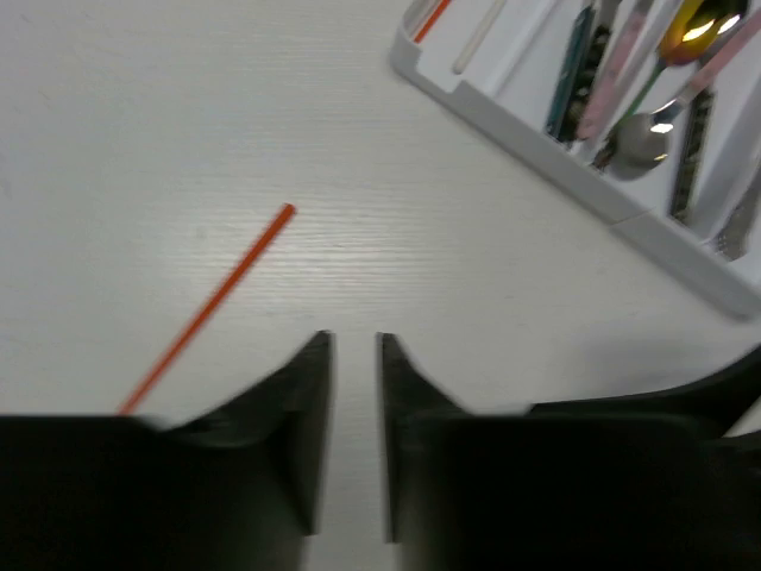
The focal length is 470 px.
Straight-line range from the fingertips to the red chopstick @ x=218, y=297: 0.180 metres.
